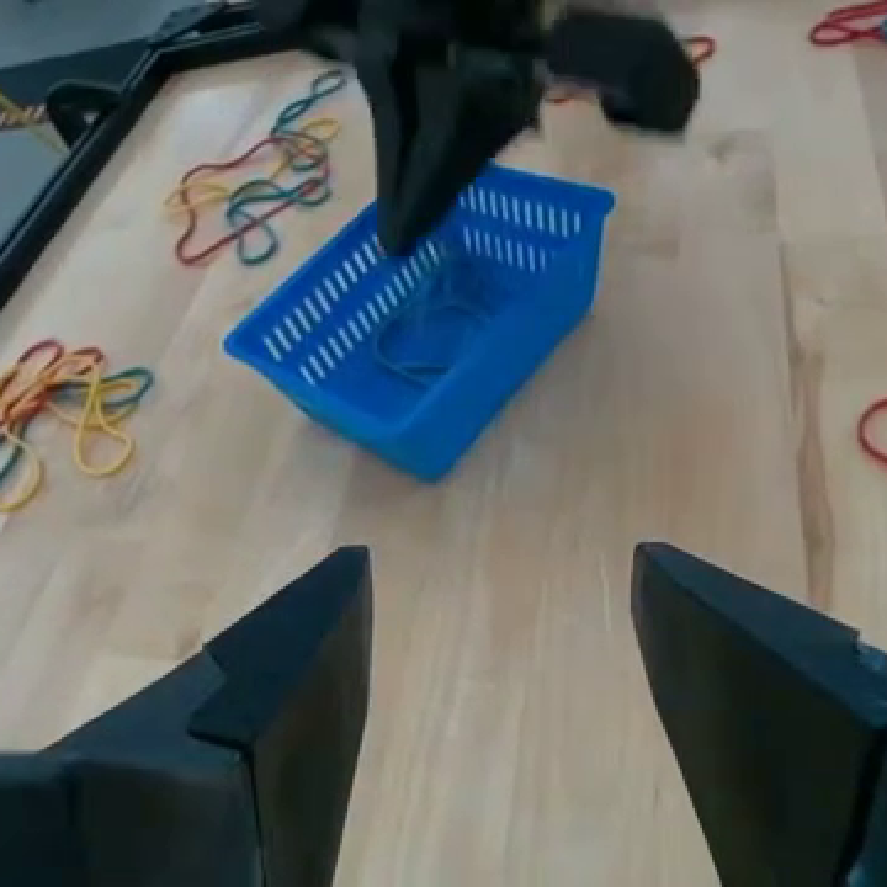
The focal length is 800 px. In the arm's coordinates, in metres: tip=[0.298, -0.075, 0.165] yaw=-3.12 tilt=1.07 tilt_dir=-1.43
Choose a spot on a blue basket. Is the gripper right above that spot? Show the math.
Blue basket: at (397, 343)
Spot straight below the gripper: (587, 883)
Gap right in the picture ~ -0.063 m
Gap up in the picture ~ 0.248 m
Picture right, in the arm's axes = (cos(yaw), sin(yaw)) = (cos(-3.12), sin(-3.12)) = (-1.000, -0.022)
Picture up, in the arm's axes = (-sin(yaw), cos(yaw)) = (0.022, -1.000)
Move = gap right * picture right + gap up * picture up = -0.063 * (-1.000, -0.022) + 0.248 * (0.022, -1.000) = (0.068, -0.247) m
Target = tip + move = (0.298, -0.075) + (0.068, -0.247) = (0.366, -0.322) m
Length of the move = sqrt(0.068**2 + (-0.247)**2) = 0.256 m
Lined up (within 0.02 m)? 0.256 >= 0.02, so no
